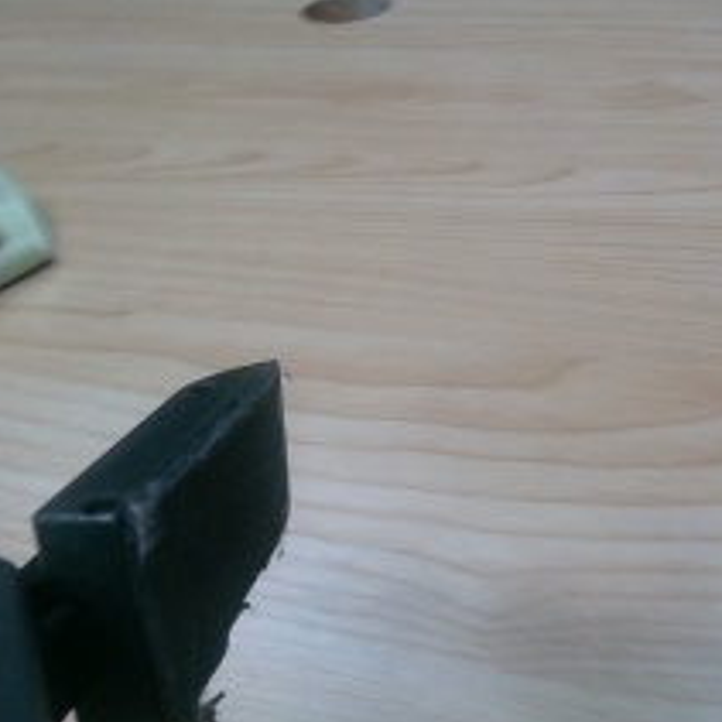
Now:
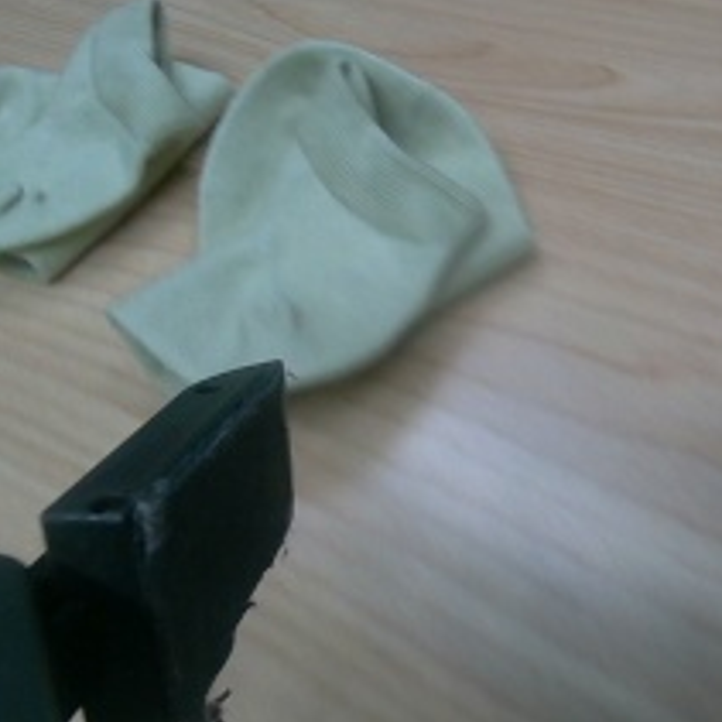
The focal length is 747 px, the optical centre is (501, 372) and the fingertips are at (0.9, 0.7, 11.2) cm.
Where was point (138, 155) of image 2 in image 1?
out of view
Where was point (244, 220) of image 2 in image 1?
out of view
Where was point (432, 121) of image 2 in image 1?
out of view
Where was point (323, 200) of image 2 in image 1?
out of view
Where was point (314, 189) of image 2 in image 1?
out of view
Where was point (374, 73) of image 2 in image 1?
out of view
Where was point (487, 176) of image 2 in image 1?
[20, 215]
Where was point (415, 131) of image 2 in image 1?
out of view
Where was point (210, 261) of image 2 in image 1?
out of view
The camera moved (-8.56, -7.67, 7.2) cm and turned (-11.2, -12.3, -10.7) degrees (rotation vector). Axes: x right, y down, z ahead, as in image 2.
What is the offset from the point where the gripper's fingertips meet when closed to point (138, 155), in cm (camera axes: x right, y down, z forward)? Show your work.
In image 1: out of view, so can't triangulate
Depth ≈ 18.7 cm
Right of the camera = (x − centre x) × depth ÷ focal length = (138 − 501) × 18.7 ÷ 747 = -9.1 cm
Down from the camera = (y − centre y) × depth ÷ focal length = (155 − 372) × 18.7 ÷ 747 = -5.4 cm
From the fingertips = (right, down, depth) − fingertips = (-9.1, -5.4, 18.7) − (0.9, 0.7, 11.2) = (-10.0, -6.1, 7.5) cm
Between the fingers? no
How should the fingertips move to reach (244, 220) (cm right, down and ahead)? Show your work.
In image 1: out of view, so can't triangulate
Depth ≈ 17.8 cm
Right of the camera = (x − centre x) × depth ÷ focal length = (244 − 501) × 17.8 ÷ 747 = -6.1 cm
Down from the camera = (y − centre y) × depth ÷ focal length = (220 − 372) × 17.8 ÷ 747 = -3.6 cm
From the fingertips = (right, down, depth) − fingertips = (-6.1, -3.6, 17.8) − (0.9, 0.7, 11.2) = (-7.0, -4.3, 6.6) cm
Between the fingers? no
